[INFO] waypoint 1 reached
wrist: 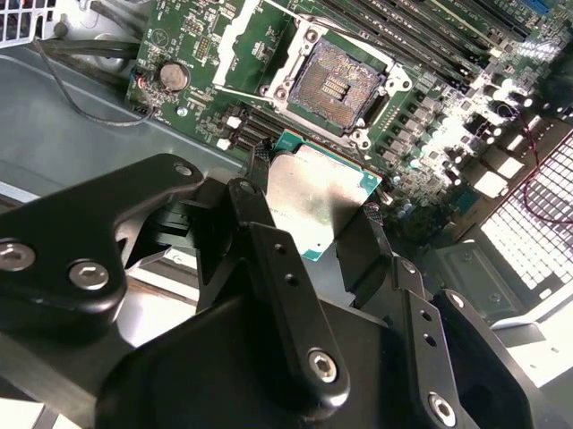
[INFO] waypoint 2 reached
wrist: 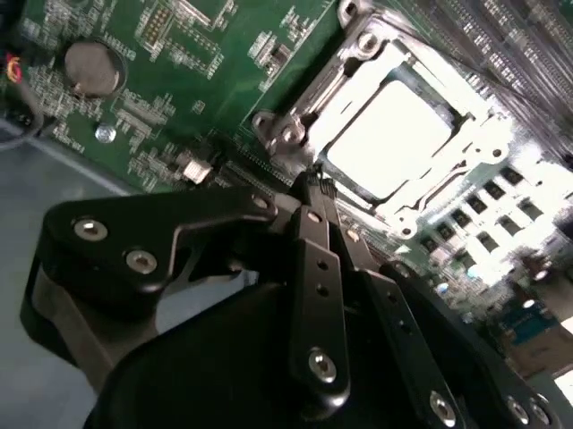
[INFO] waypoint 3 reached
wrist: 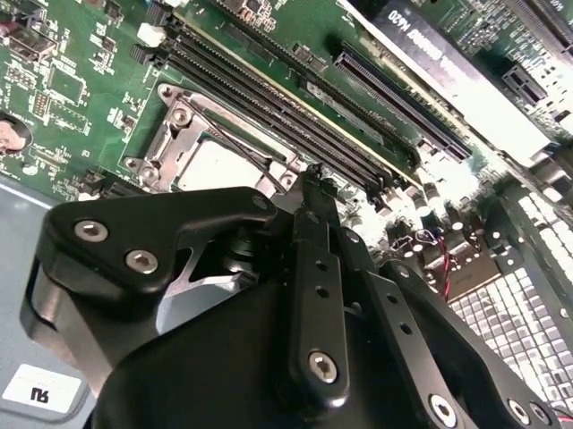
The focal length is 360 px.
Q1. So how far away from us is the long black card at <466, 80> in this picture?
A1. 101mm

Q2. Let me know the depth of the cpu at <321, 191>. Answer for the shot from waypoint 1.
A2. 154mm

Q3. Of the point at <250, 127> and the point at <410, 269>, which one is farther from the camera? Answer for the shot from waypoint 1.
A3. the point at <250, 127>

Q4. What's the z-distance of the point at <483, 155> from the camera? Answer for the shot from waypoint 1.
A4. 300mm

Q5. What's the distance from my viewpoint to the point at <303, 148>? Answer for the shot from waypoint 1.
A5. 150mm

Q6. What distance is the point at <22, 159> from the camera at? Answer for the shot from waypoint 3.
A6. 219mm

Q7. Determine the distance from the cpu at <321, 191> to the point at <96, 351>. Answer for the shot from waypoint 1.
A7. 110mm

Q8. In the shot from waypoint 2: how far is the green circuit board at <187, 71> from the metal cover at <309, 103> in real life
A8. 51mm

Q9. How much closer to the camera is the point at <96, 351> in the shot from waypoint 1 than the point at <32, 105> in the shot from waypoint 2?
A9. 74mm

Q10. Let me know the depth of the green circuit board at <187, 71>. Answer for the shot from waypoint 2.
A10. 144mm

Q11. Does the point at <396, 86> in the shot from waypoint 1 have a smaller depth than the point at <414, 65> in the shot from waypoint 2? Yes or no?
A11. no

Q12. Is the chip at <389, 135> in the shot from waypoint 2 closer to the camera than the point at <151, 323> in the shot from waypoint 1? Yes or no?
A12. yes

